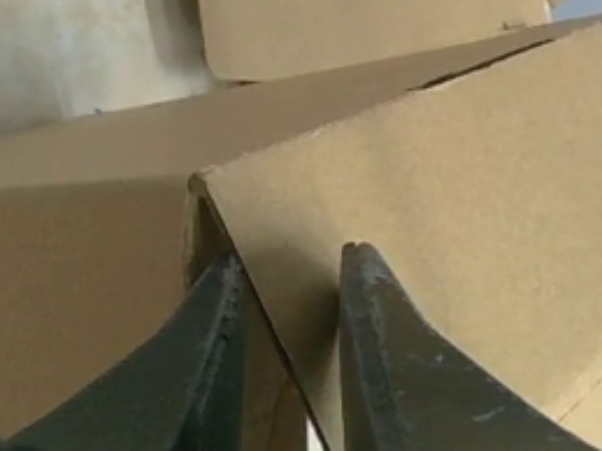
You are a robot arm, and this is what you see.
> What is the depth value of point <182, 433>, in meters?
Close to 0.083 m.
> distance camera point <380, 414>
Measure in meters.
Roughly 0.088 m.
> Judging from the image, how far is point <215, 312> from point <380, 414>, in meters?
0.032 m
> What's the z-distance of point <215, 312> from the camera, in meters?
Estimated at 0.114 m.
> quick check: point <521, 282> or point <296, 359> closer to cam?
That's point <296, 359>.
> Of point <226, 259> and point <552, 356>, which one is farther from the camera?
That would be point <552, 356>.
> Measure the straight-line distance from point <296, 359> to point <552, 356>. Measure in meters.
Around 0.063 m.
